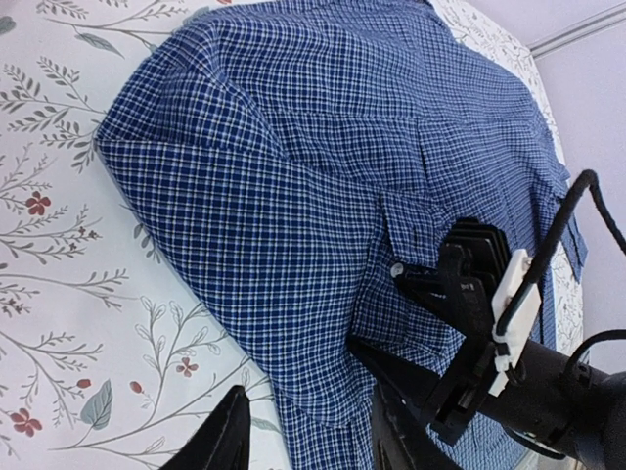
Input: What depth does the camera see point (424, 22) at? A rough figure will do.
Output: Approx. 30 centimetres
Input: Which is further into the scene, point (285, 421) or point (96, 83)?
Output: Point (285, 421)
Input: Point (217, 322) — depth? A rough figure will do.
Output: Approx. 19 centimetres
